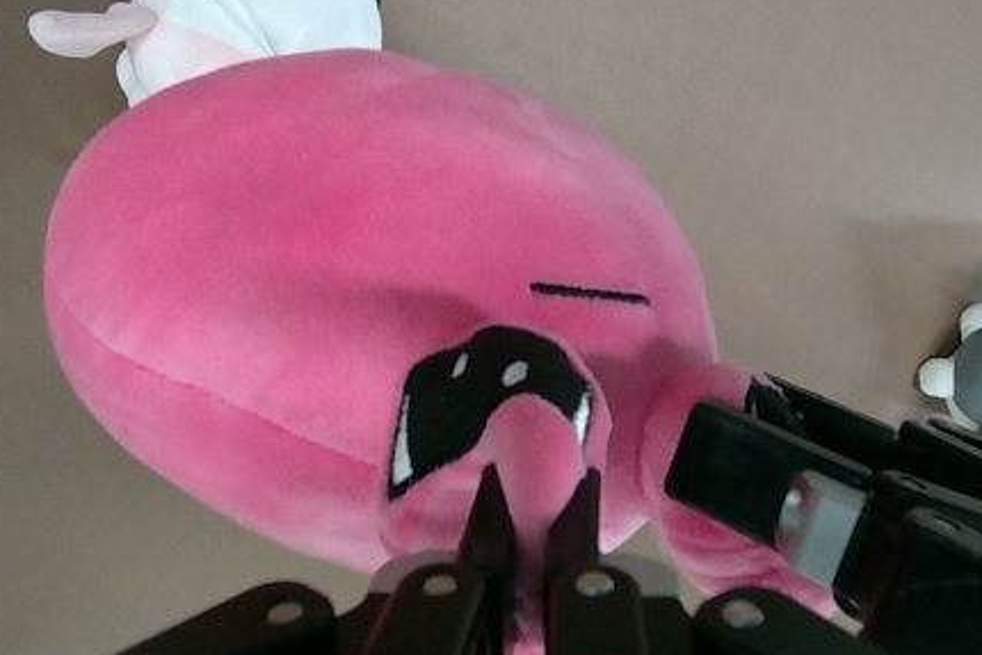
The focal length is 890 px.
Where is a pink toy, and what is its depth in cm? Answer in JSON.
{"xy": [350, 277], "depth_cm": 19.2}
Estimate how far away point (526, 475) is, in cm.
14.5
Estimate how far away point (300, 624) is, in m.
0.108
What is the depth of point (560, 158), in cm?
21.9
